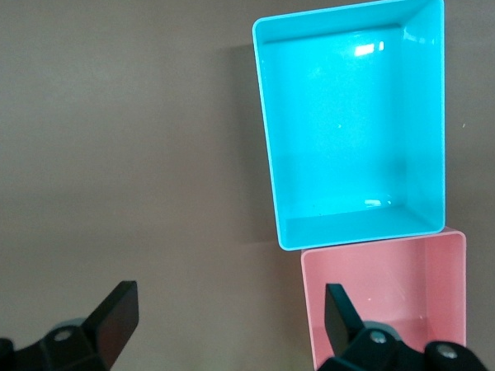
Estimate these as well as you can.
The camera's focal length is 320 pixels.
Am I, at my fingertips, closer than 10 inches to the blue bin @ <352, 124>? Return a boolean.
False

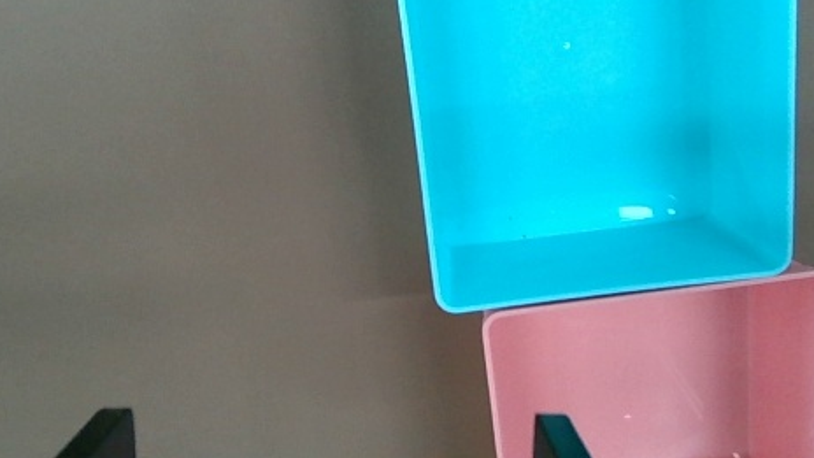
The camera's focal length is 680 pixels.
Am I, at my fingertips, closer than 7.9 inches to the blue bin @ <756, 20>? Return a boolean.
False

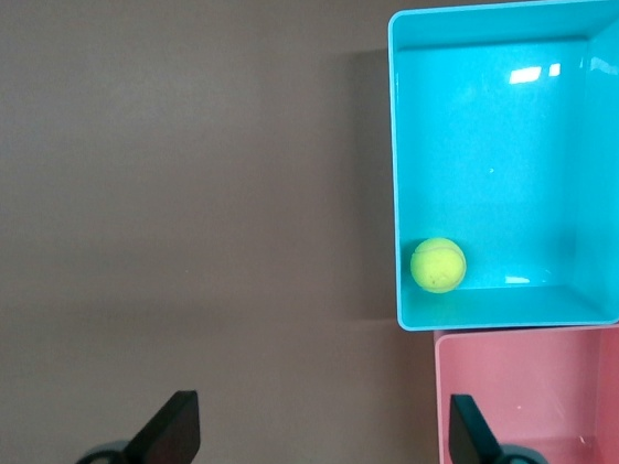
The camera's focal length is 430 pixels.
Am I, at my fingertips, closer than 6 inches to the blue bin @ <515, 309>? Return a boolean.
False

